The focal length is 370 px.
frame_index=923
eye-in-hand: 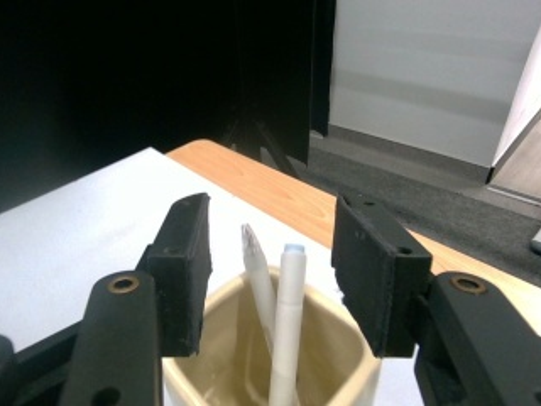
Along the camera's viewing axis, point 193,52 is 1.2m out.
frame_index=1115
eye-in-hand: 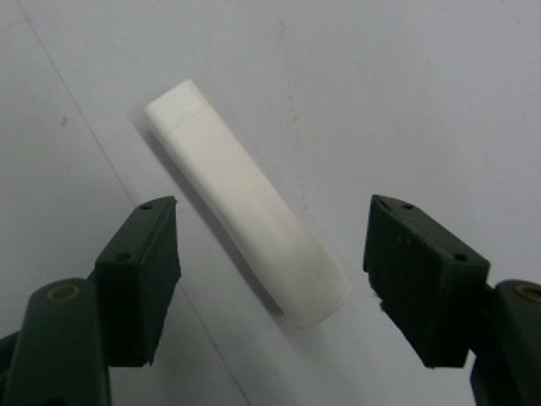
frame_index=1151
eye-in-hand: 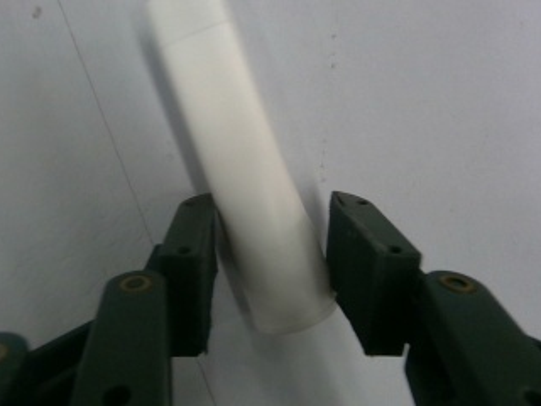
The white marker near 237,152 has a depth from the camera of 0.1m.
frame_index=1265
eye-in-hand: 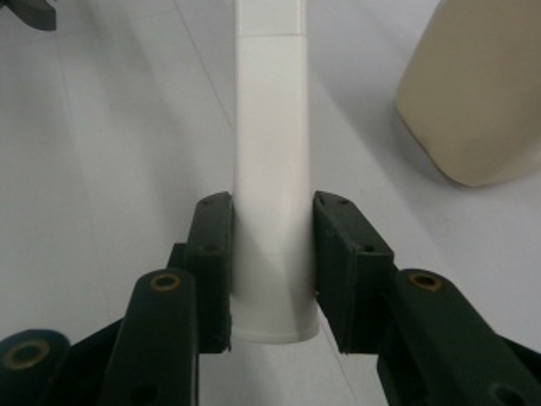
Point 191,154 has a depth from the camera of 0.2m.
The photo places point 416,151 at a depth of 0.2m.
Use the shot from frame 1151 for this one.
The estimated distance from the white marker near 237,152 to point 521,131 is 0.1m.
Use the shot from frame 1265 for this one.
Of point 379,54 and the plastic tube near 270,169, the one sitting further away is point 379,54.
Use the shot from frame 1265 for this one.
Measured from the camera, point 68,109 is 0.2m away.
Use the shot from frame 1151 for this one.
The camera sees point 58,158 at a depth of 0.1m.
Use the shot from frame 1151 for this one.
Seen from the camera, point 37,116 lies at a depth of 0.1m.
